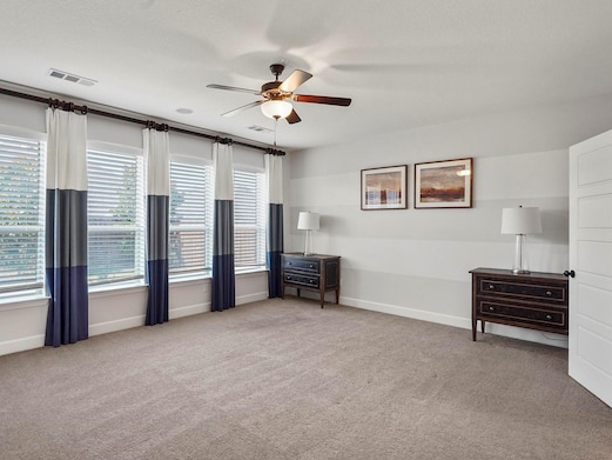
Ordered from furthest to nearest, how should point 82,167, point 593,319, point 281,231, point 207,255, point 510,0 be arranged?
point 281,231
point 207,255
point 82,167
point 593,319
point 510,0

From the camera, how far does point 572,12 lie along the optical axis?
2560 millimetres

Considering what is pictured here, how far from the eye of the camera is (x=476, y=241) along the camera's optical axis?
4966 millimetres

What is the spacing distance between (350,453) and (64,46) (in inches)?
142

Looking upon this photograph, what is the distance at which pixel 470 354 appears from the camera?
13.1 ft

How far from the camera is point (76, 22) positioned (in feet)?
8.21

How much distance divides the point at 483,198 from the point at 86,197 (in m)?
4.85

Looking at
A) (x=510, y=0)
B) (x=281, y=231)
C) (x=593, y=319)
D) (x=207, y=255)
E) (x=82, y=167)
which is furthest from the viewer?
(x=281, y=231)

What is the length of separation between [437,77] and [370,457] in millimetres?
3229

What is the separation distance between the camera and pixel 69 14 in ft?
7.87

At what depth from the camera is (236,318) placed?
17.2ft

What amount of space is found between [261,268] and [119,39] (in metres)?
4.44

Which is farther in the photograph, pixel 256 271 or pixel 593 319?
pixel 256 271

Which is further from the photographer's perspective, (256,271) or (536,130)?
(256,271)

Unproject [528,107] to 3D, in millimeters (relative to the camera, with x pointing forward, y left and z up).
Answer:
(4580, -2599, 1438)

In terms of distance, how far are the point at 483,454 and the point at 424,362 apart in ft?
4.81

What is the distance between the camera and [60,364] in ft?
11.1

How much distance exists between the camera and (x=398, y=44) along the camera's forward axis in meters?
2.95

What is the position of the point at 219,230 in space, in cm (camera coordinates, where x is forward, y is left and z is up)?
(559, 134, 0)

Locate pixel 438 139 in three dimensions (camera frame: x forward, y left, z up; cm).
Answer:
(528, -182, 125)

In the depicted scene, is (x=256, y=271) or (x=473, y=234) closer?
(x=473, y=234)

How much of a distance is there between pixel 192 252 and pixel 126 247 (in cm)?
101

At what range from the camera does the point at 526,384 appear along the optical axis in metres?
3.32
